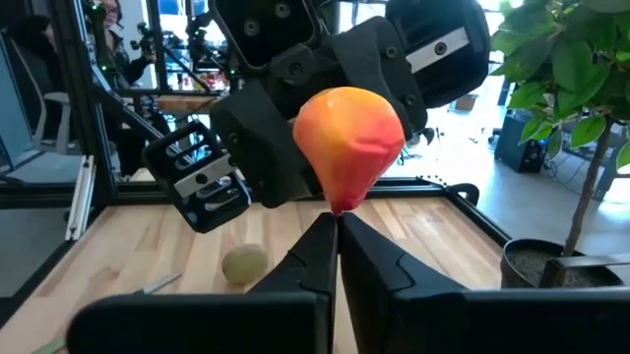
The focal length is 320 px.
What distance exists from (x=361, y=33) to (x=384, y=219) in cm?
52.9

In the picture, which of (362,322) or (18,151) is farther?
(18,151)

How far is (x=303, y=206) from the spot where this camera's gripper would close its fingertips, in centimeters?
55.6

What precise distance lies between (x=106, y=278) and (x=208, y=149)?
0.394 metres

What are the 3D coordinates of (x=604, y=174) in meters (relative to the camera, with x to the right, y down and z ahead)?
(2.558, -0.002, 2.782)

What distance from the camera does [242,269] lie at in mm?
443

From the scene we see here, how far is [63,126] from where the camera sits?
214.5 cm

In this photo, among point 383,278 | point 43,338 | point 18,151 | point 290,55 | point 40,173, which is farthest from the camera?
point 18,151

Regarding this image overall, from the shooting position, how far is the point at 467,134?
12.775 feet

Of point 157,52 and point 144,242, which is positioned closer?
point 144,242

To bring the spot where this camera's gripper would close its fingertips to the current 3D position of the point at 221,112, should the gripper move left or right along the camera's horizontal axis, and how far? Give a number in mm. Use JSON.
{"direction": "left", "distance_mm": 51}

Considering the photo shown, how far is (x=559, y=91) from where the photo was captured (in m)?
0.257

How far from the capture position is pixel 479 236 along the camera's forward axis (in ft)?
1.953

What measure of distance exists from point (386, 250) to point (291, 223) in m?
0.538

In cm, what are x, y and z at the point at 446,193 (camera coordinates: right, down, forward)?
(30.5, 4.2, 73.3)

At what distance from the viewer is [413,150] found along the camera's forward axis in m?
3.493

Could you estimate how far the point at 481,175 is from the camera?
310.9cm

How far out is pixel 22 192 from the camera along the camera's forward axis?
0.623m

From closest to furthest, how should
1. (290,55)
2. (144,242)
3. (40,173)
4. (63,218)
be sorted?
(290,55) < (144,242) < (63,218) < (40,173)

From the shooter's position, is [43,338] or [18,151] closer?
[43,338]

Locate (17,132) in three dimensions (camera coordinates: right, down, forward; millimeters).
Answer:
(-2571, -370, 2765)

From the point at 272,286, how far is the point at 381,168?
0.042 m

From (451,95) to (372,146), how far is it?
117mm

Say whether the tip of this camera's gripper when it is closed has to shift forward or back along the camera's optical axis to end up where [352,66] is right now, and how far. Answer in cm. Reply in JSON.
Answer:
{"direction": "forward", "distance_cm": 2.6}

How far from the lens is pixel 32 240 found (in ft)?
1.690

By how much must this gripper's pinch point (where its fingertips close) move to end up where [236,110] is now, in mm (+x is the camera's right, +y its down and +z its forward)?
(-44, -47, 32)

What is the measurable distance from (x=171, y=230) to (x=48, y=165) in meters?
2.988
